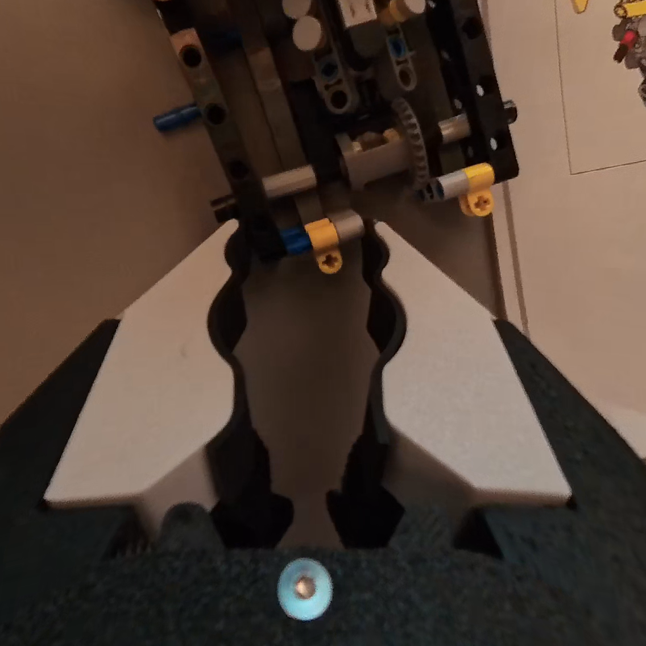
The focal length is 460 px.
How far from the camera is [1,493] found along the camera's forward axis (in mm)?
65

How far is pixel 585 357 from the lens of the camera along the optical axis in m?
0.174

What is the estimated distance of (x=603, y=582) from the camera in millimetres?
58

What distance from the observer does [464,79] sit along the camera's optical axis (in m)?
0.128

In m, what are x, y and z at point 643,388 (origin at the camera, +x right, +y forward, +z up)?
(0.120, 0.180, -0.023)

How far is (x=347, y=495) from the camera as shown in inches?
6.88

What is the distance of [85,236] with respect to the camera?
144 millimetres

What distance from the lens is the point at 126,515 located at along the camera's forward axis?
64 mm

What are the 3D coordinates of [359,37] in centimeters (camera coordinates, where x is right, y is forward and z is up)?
(0.9, 10.6, 7.1)

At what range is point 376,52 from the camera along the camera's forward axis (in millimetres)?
108

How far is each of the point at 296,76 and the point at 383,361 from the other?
3.73 inches

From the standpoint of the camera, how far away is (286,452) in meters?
0.169

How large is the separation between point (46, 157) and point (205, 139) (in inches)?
1.95

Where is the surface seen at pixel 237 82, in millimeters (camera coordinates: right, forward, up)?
(-27, 137, 77)
